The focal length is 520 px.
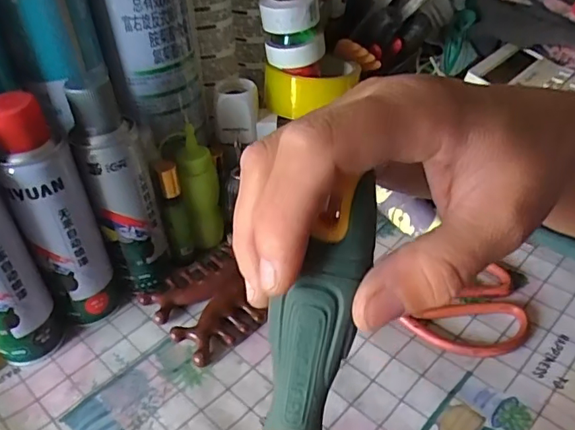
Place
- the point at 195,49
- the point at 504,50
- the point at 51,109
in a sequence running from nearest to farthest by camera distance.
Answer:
the point at 51,109 < the point at 195,49 < the point at 504,50

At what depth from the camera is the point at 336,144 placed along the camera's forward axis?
0.457ft

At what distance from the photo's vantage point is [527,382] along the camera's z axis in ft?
1.215

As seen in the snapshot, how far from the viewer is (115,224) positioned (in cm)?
40.9

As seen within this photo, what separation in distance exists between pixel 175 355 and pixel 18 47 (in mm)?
251

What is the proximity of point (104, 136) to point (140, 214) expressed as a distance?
70 millimetres

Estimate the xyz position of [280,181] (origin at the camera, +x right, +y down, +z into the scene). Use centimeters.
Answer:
(-0.2, -0.9, 14.0)

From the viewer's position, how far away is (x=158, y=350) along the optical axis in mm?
410

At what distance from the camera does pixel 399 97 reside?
0.150m

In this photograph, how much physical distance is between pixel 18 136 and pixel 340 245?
0.865 feet

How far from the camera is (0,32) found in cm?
35.4

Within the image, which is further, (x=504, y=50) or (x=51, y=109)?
(x=504, y=50)

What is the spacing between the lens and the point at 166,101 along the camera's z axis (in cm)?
43.9

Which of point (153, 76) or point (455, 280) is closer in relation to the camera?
point (455, 280)

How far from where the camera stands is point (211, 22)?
46.8 centimetres

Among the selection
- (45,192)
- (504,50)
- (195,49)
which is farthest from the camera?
(504,50)

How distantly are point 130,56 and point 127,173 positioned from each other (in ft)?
0.311

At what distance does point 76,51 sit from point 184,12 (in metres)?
0.096

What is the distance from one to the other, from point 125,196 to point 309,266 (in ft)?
0.896

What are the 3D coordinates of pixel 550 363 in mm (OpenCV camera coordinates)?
(191, 107, 382)

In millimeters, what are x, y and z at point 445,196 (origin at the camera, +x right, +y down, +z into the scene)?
(52, -6, 174)

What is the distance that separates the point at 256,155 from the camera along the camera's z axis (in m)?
0.167

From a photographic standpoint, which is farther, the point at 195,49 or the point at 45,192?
the point at 195,49
